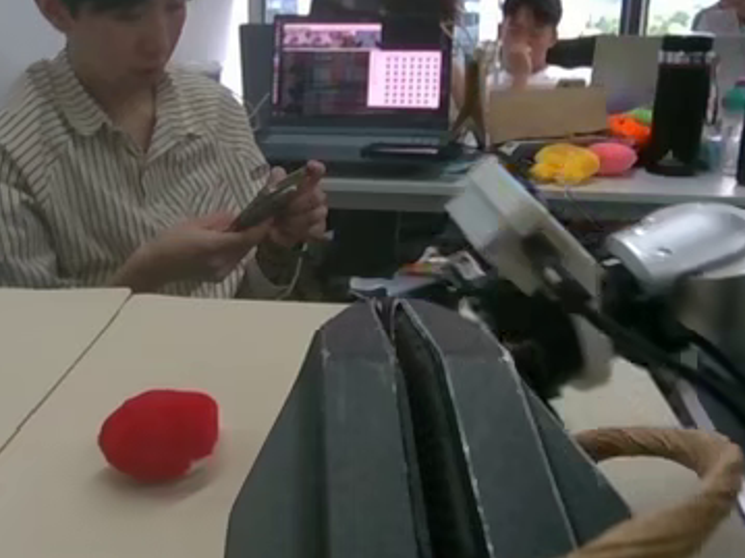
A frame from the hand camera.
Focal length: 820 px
Would shifting the twine handle to the left, in the camera's view, reduce its clearance from the red toy?
Answer: Yes
The twine handle lands on which side, left or right, if the image is flipped top-to-bottom?
Answer: Right
Suppose one were moved onto the camera's line of sight to the other, both keeping their distances. Which of the red toy or the twine handle would do the blocking?
Answer: The twine handle
If someone said the twine handle is farther from the camera than the red toy, would they be right or wrong?
Answer: Wrong
To push the red toy aside, should the gripper travel along the left or right part of the frame?
Answer: Left
